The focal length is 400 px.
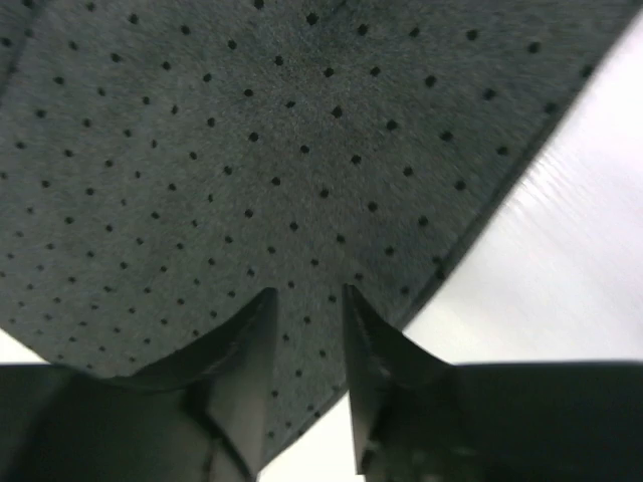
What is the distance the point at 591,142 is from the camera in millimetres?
159

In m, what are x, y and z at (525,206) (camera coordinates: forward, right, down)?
(0.176, 0.090, -0.017)

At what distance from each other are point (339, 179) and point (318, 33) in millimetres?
61

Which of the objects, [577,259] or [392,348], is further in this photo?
[577,259]

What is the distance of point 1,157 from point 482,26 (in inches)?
10.02

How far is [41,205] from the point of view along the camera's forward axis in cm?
22.8

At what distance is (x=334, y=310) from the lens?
211 millimetres

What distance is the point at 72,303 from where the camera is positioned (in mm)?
253

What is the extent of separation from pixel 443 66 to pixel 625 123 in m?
0.074

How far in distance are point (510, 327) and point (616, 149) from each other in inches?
3.68

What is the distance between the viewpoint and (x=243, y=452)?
0.277ft

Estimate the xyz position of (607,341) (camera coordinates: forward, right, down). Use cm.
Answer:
(19.1, 13.8, 4.8)

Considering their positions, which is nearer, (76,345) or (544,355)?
(544,355)

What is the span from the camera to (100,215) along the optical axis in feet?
0.726

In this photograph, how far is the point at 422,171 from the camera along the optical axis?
174mm

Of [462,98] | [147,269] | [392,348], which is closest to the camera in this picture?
[392,348]

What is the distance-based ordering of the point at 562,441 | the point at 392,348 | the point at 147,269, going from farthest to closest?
1. the point at 147,269
2. the point at 392,348
3. the point at 562,441

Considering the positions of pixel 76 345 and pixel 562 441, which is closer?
pixel 562 441

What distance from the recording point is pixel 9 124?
0.212m

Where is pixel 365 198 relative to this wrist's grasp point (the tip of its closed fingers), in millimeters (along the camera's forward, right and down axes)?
(36, 25, -40)

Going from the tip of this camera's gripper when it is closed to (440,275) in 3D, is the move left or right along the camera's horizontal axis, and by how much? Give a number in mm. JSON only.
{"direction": "right", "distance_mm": 62}

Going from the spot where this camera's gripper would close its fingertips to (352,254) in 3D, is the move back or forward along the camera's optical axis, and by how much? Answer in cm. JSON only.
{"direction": "forward", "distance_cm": 4.8}

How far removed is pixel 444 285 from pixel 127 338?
0.198m

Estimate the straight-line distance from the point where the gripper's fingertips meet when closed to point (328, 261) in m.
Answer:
0.054

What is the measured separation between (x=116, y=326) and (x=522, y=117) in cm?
25.4

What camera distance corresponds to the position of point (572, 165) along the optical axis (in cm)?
16.4

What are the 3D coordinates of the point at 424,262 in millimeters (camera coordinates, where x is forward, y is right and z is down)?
(190, 48, 9)
